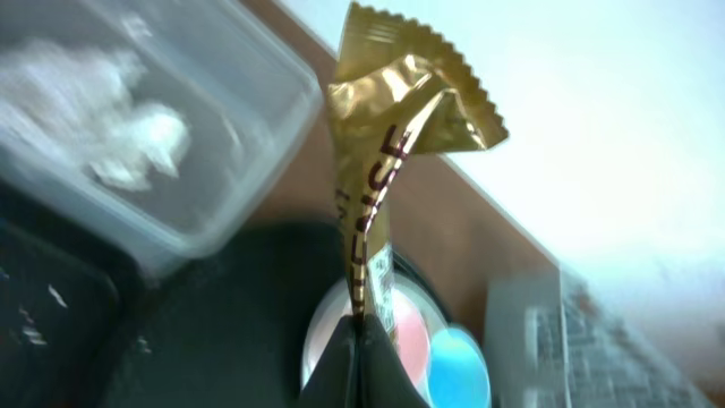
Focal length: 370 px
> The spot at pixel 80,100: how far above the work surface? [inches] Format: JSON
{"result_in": 2.1}
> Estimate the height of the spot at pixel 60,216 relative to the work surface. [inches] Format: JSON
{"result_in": 0.9}
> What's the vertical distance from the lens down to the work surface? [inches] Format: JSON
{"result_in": 12.2}
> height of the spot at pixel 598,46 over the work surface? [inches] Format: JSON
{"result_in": 9.5}
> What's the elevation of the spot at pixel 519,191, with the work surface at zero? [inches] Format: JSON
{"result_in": 1.7}
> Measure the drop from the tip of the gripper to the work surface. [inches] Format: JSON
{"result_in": 9.0}
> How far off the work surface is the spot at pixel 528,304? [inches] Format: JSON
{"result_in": 2.3}
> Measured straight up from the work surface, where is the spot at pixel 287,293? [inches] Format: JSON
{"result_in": 0.0}
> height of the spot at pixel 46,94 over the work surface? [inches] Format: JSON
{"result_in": 2.0}
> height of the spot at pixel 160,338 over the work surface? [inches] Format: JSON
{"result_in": 0.0}
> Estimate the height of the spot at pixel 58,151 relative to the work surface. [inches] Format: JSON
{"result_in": 1.4}
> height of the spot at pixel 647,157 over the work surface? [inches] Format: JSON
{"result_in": 8.3}
